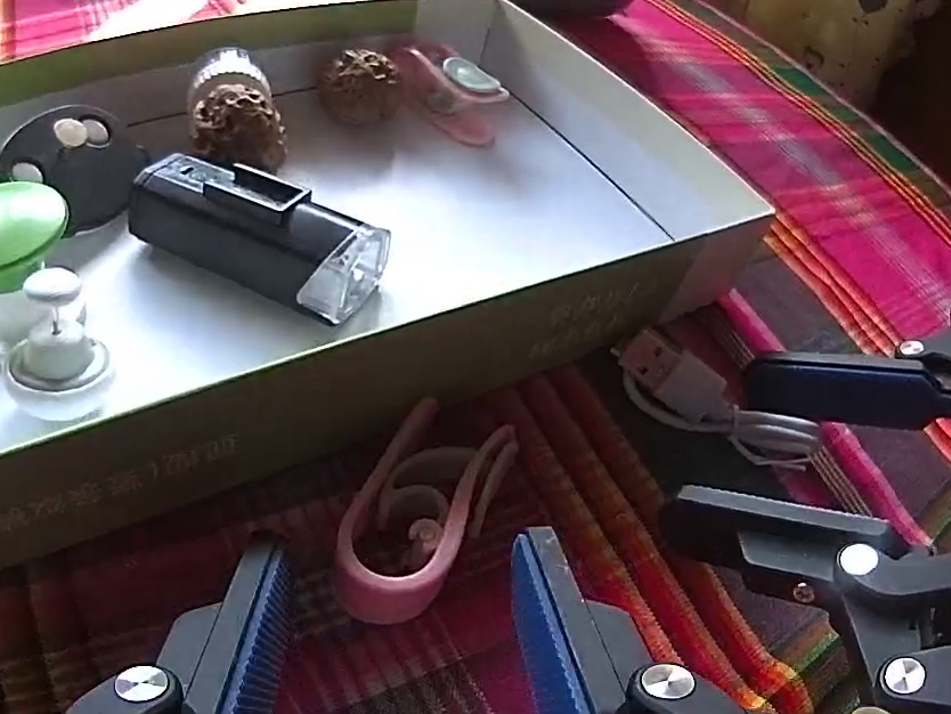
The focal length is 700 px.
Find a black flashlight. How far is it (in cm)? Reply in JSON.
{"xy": [253, 232], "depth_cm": 16.3}
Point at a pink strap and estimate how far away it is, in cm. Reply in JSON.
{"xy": [420, 525], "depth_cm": 12.9}
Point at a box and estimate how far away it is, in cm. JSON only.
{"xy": [193, 485], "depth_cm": 13.2}
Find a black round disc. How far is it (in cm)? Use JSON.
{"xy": [71, 157], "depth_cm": 17.3}
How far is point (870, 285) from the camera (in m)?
0.232
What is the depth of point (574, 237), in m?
0.211
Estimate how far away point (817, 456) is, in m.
0.172
